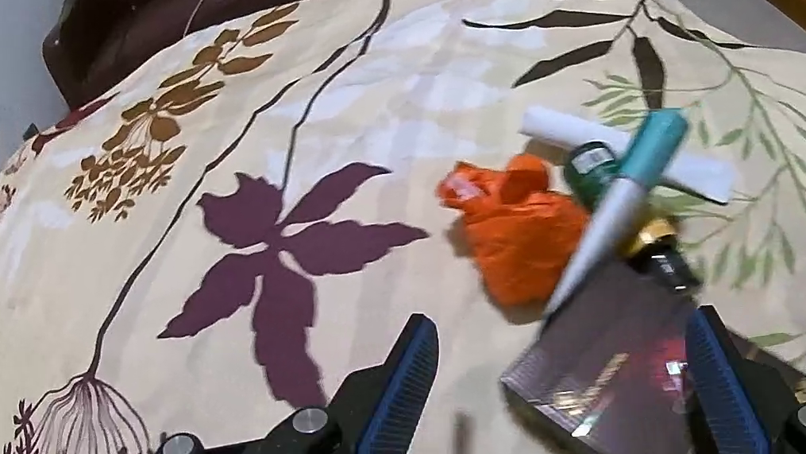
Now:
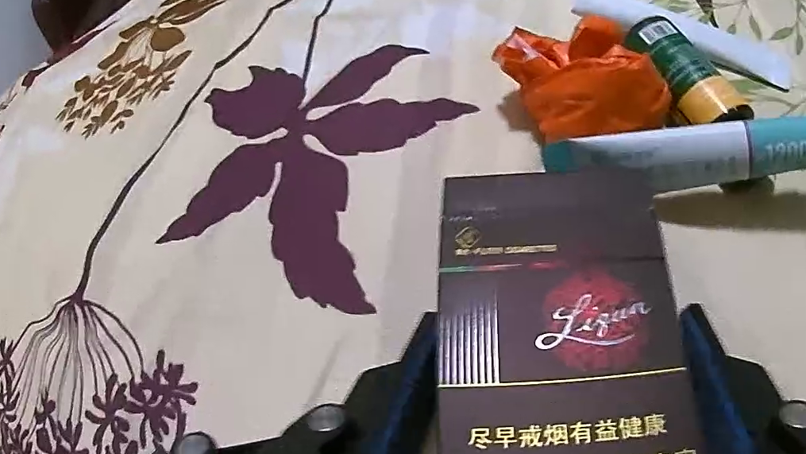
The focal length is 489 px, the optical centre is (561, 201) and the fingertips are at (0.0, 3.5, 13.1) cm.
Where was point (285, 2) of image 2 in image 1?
[269, 105]
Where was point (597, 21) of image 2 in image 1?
[532, 153]
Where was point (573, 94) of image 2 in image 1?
[498, 238]
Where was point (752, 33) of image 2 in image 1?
[698, 141]
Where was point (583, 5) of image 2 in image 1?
[530, 126]
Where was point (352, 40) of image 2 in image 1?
[325, 154]
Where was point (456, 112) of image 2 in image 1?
[409, 237]
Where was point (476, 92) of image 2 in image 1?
[427, 217]
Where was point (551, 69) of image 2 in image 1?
[483, 209]
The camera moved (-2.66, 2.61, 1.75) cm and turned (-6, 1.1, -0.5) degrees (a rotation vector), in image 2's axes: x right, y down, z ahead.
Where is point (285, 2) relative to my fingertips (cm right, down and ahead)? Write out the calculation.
Same point in image 1: (269, 105)
Lens distortion: too large to triangulate
Depth by eye ~ 22.9 cm
Right of the camera ~ -15.7 cm
Down from the camera ~ -11.3 cm
Offset = (right, down, depth) - fingertips = (-15.7, -11.3, 22.9) - (0.0, 3.5, 13.1) = (-15.7, -14.8, 9.8) cm
Would the fingertips close on that exact spot? no
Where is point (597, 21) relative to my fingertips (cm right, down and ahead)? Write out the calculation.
Same point in image 1: (532, 153)
Lens distortion: too large to triangulate
Depth by eye ~ 14.7 cm
Right of the camera ~ 1.1 cm
Down from the camera ~ -5.7 cm
Offset = (right, down, depth) - fingertips = (1.1, -5.7, 14.7) - (0.0, 3.5, 13.1) = (1.1, -9.2, 1.6) cm
Would the fingertips close on that exact spot? no
